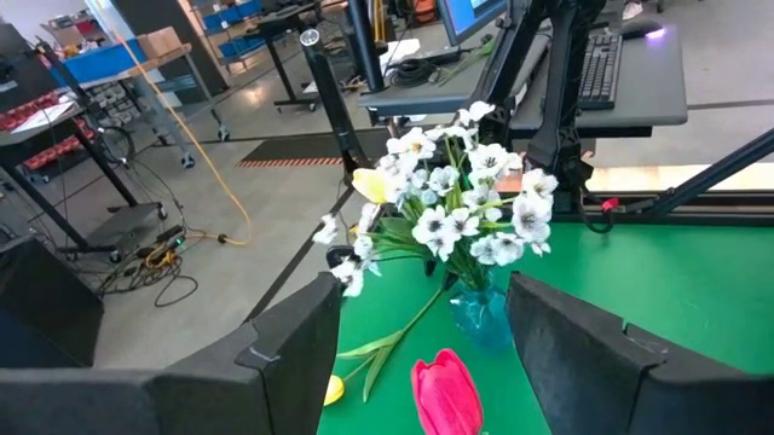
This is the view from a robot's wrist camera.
To grasp the yellow tulip at (x=369, y=183), the jaws have to slide left.
The gap from the gripper tips to the teal vase is around 16.1 in.
Measured along the approach axis, the fingertips are short of the yellow tulip at (x=369, y=183) by 10.6 in.
